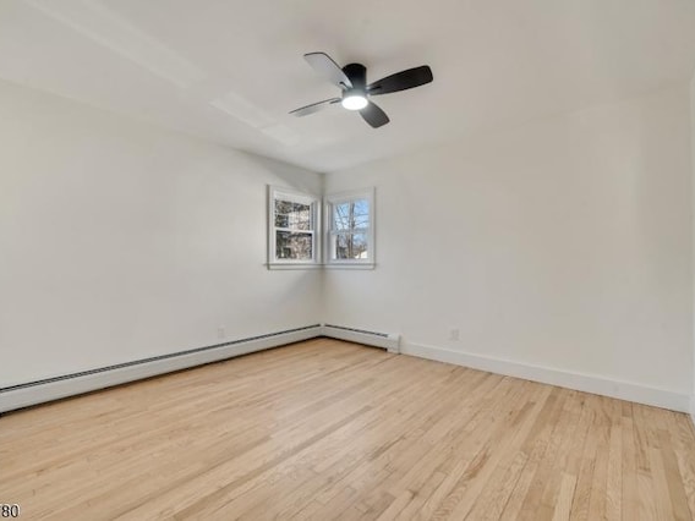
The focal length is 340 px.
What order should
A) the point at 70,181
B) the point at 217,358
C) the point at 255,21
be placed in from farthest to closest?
the point at 217,358 > the point at 70,181 > the point at 255,21

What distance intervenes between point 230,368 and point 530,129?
394 cm

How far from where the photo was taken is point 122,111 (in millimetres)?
3077

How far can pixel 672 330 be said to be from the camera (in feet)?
8.58

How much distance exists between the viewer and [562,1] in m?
1.80

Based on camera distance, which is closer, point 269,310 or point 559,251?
point 559,251

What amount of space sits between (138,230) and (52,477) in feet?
7.05

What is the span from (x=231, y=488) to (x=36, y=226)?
8.54 feet

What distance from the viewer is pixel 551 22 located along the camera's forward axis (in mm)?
1944

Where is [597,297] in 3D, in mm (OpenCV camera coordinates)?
(2172, 325, 2930)

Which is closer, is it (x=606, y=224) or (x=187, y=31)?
(x=187, y=31)

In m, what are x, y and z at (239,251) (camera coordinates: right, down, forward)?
(-1.34, -0.11, 4.14)

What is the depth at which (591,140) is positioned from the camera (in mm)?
2961

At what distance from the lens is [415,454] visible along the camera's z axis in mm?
1995

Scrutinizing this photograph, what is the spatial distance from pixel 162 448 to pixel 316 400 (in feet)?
3.73

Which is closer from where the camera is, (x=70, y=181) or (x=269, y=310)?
(x=70, y=181)

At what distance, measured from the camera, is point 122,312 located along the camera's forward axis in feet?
10.4

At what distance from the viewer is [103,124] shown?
3.04m

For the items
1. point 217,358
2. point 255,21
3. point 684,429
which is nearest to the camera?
point 255,21

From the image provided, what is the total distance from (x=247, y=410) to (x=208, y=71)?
256 cm

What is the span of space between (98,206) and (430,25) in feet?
10.0

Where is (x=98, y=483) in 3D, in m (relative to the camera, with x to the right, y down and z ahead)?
(-1.29, 1.15, 1.73)

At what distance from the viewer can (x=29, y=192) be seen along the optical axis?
266 centimetres
